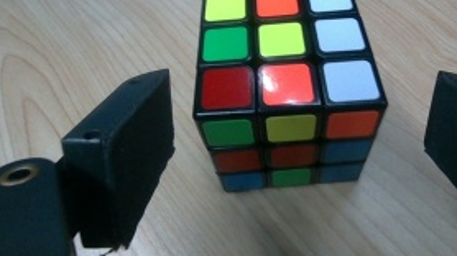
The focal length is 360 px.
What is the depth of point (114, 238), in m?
0.067
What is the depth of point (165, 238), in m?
0.133
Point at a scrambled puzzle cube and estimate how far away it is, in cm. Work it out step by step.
Location: (288, 82)
Edges: (196, 95), (379, 78)
Apparent size = √((379 − 196)² + (95 − 78)²) = 184 px
Physical size ≈ 5.4 cm
Depth = focal length × physical size ÷ apparent size = 360 × 5.4 ÷ 184 = 10.6 cm
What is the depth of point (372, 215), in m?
0.134
